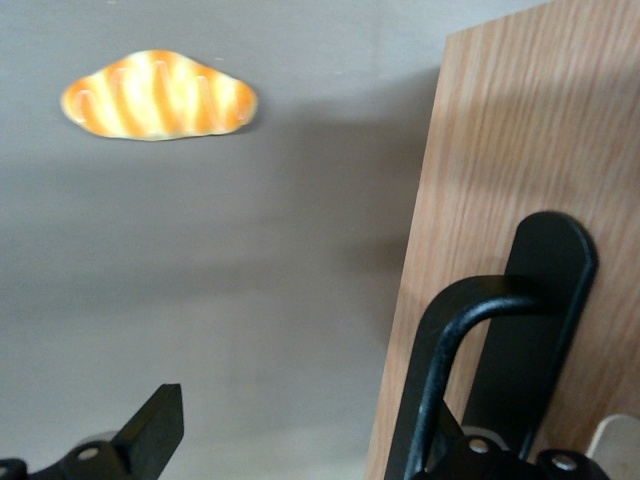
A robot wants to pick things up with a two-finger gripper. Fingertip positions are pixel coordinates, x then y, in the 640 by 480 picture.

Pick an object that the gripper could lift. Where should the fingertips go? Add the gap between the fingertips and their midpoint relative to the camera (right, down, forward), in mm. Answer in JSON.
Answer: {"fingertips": [[155, 37], [176, 151]], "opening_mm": 84, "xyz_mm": [-123, -117, 304]}

